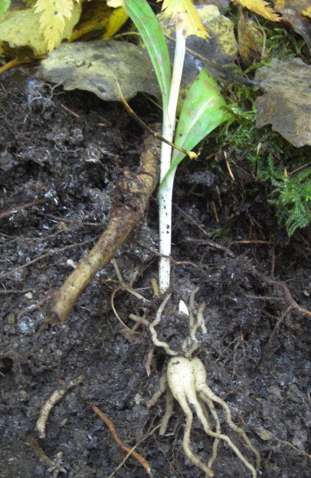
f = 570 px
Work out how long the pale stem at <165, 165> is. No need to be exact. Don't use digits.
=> One hundred thirty-one millimetres
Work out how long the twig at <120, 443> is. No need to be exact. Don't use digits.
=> Forty-one millimetres
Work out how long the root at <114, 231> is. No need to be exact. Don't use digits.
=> Ninety-two millimetres
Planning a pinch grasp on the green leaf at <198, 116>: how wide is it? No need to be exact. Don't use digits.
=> Twenty-one millimetres
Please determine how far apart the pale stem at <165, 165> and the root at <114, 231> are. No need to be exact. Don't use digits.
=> Fifty-one millimetres
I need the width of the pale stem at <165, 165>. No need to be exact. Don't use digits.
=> Seven millimetres
